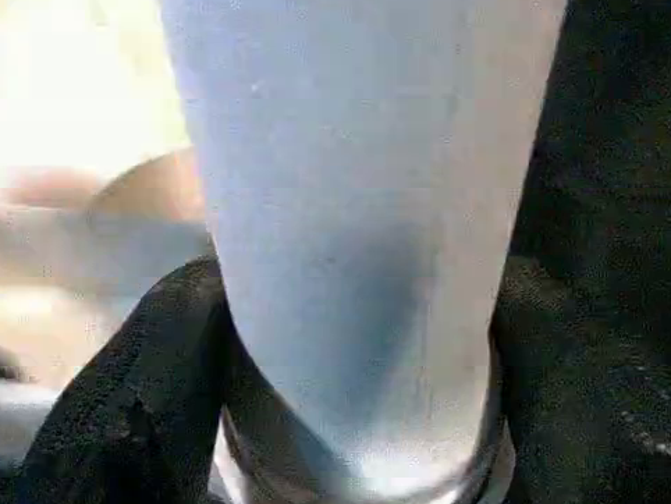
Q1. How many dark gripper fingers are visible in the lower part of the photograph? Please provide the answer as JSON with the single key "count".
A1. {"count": 2}

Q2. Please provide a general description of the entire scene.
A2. The photograph is a blurry close-up dominated by a pale grey-white object that narrows towards a rounded lower end, with black gripper fingers on either side of it. The background at the left is bright and out of focus, with brownish and greyish shapes, whereas the right side is very dark.

Q3. In this photo, does the spot at <345, 151> lie less than 0.09 m from the point the shot was taken from?
A3. Yep

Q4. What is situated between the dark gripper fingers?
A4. The lower end of a pale, tapering object is situated between the dark gripper fingers.

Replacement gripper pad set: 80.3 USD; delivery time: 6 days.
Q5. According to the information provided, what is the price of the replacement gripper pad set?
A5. The price of the replacement gripper pad set is 80.3 USD.

